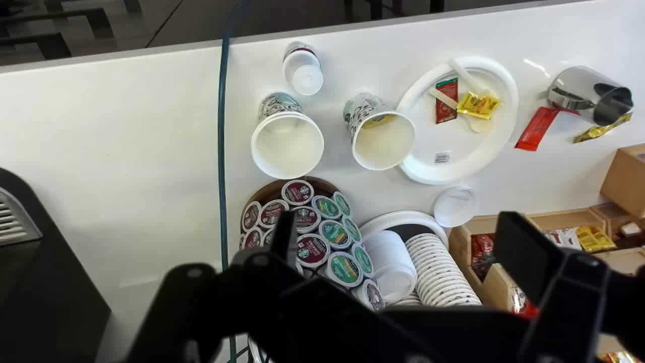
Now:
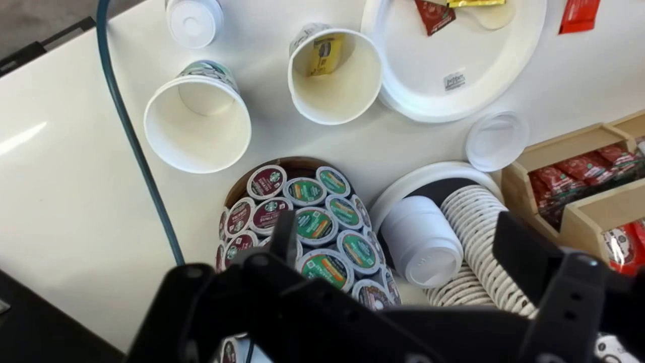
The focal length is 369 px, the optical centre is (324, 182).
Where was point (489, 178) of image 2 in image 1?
[443, 231]
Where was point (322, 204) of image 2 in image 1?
[339, 220]
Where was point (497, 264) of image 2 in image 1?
[439, 294]
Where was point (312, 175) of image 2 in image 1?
[330, 196]
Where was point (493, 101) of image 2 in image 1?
[462, 178]
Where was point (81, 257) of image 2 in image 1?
[115, 210]
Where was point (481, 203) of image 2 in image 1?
[435, 248]
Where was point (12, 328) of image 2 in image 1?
[43, 256]
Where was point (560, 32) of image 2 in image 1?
[516, 146]
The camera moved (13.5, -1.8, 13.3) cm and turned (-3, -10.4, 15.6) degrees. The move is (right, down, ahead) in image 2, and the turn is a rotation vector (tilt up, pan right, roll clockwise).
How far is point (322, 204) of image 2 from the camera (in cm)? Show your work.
Same point in image 1: (339, 220)
Lens distortion: small
With the camera's turn undone = (339, 220) rotated by (3, 10.4, -15.6) degrees = (414, 187)
Shift in x = 414 − 322 = 92 px
Pixels from centre = 414 − 324 = 90 px
Depth = (focal length × move right − pixels from centre × move ahead) / shift = (369 × 13.5 − 90 × 13.3) / 92 = (4981.5 − 1197) / 92 = 3784.5 / 92 = 41.1 cm
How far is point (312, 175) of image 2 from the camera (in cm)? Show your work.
Same point in image 1: (330, 196)
Lens distortion: small
With the camera's turn undone = (330, 196) rotated by (3, 10.4, -15.6) degrees = (398, 166)
Shift in x = 398 − 312 = 86 px
Pixels from centre = 398 − 324 = 74 px
Depth = (focal length × move right − pixels from centre × move ahead) / shift = (369 × 13.5 − 74 × 13.3) / 86 = (4981.5 − 984.2) / 86 = 3997.3 / 86 = 46.5 cm
